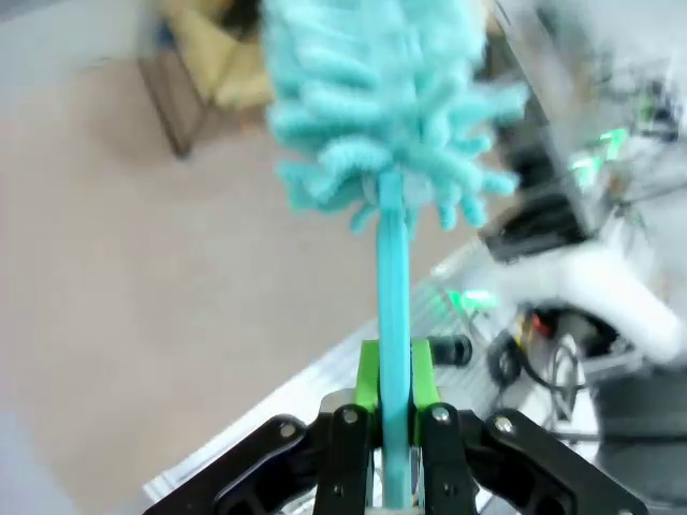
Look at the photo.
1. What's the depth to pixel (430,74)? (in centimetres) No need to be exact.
11
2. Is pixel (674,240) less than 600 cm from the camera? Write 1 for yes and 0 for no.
1
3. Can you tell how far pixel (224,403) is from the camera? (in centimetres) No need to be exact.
52
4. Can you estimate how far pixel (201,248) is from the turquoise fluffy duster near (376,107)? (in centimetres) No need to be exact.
48
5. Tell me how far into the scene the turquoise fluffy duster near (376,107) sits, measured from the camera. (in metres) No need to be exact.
0.11
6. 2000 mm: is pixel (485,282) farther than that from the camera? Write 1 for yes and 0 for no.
0
